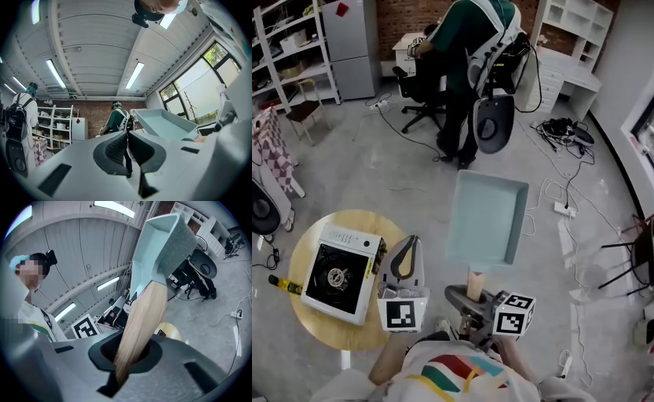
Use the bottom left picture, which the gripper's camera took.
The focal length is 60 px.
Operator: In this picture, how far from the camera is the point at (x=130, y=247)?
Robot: 2.32 m
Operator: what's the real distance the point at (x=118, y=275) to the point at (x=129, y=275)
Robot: 0.93 m
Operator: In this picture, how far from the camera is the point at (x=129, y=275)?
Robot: 3.82 m
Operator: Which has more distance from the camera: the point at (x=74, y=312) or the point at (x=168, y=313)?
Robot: the point at (x=74, y=312)
